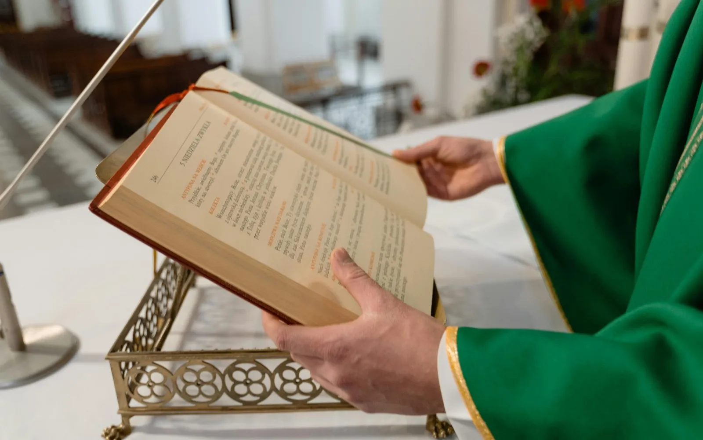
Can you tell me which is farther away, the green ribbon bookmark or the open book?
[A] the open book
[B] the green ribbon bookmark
[B]

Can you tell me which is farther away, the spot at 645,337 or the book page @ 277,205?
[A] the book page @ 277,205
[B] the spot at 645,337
[A]

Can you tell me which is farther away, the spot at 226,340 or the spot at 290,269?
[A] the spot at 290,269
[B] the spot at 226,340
[B]

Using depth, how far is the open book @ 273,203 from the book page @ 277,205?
0.4 cm.

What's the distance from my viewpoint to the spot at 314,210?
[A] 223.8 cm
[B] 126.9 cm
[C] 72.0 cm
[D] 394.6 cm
[C]

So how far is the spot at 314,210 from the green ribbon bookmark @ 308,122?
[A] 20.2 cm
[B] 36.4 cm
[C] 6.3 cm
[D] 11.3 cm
[A]

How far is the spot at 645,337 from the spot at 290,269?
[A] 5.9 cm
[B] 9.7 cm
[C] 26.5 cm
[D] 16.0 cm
[C]

